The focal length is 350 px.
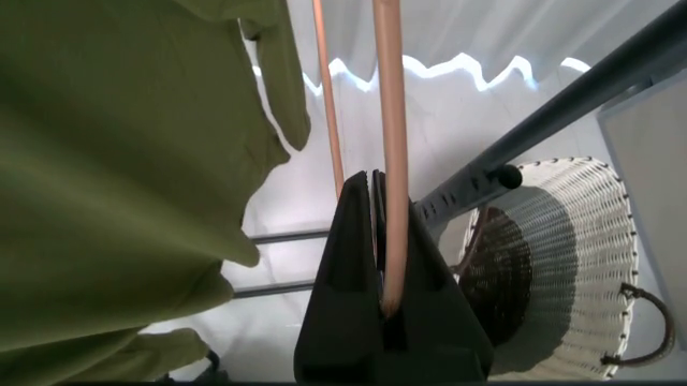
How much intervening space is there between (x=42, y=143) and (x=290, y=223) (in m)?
0.875

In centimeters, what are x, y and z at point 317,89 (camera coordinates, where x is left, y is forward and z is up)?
(7.1, 115.5, 34.2)

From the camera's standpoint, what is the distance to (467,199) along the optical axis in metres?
0.375

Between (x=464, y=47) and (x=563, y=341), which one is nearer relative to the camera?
(x=563, y=341)

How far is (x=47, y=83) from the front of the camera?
17.7 centimetres

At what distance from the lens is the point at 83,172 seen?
0.647ft

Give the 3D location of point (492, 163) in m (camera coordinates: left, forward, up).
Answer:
(-0.140, 0.314, 0.026)

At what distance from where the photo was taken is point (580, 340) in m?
0.657

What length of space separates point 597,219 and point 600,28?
2.204ft

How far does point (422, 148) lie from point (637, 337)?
87.7 centimetres

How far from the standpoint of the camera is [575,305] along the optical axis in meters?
0.717

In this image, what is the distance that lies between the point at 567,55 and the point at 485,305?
871 mm

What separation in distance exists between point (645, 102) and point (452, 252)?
3.333 ft

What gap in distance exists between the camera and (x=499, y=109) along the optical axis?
1219mm

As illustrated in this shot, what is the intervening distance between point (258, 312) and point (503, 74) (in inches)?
45.50

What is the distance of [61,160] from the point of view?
0.184m

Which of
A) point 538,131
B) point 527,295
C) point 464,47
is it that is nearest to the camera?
point 538,131

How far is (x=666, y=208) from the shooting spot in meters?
1.048

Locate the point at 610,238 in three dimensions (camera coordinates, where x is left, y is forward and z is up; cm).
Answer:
(-54.6, 68.0, -9.4)

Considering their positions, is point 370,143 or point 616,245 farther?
point 370,143

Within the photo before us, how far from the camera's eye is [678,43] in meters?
0.157

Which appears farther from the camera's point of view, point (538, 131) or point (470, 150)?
point (470, 150)

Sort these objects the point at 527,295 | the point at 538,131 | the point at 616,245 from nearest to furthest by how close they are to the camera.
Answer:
1. the point at 538,131
2. the point at 616,245
3. the point at 527,295
